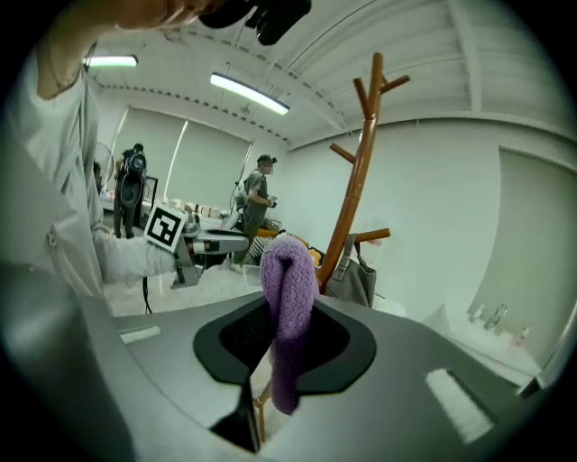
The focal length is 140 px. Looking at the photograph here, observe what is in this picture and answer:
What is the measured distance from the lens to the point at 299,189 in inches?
108.83

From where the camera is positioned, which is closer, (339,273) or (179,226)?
(179,226)

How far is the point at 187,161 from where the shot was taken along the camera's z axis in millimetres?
2587

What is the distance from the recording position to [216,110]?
7.561 ft

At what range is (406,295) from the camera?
1.020 meters

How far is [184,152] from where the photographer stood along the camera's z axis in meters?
2.473

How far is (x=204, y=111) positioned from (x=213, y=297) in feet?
11.904

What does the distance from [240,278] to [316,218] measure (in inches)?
58.84

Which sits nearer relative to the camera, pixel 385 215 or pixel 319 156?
pixel 385 215

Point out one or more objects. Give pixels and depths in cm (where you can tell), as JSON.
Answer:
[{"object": "pole", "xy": [352, 198], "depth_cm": 25.4}, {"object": "cloth", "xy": [289, 307]}]

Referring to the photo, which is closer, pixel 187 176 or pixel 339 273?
pixel 339 273

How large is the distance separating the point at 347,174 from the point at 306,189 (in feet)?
2.957

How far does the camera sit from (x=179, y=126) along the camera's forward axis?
2206mm

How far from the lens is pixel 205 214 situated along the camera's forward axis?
9.491ft

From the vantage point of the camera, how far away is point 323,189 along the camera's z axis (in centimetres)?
223.4

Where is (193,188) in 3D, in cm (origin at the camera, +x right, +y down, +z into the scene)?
(-232.2, -93.2, 283.2)

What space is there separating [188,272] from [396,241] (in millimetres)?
1648

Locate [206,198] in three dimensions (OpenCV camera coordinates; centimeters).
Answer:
(-206.8, -68.8, 303.5)
